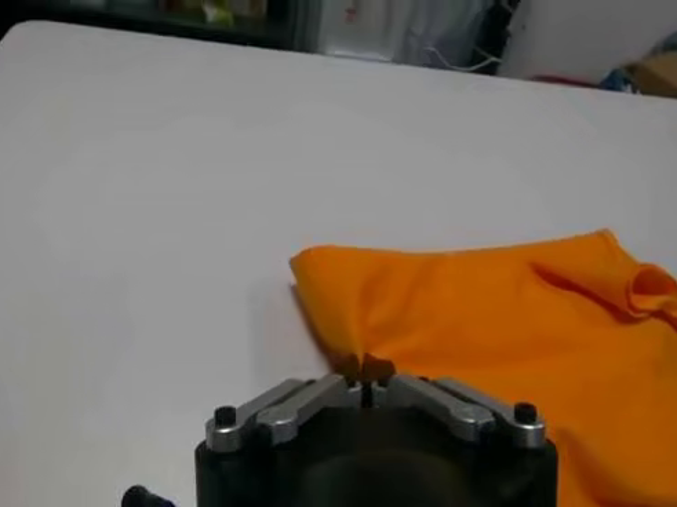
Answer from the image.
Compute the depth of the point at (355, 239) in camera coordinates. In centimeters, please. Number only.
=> 33.0
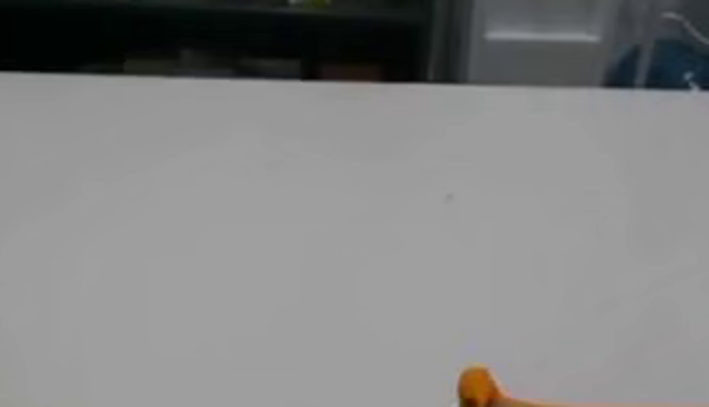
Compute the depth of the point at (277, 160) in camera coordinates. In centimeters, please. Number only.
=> 36.8
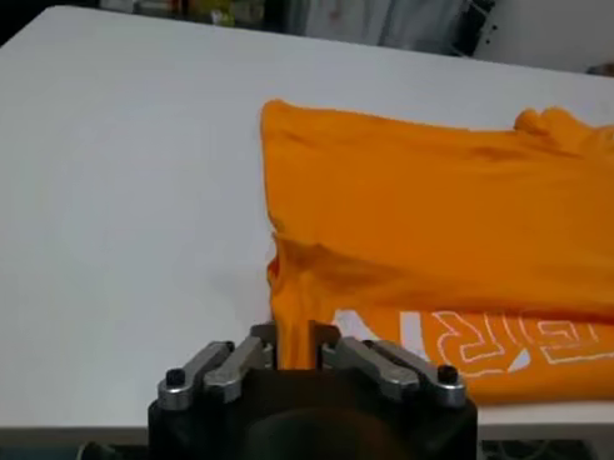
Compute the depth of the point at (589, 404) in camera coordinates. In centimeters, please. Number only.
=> 26.2
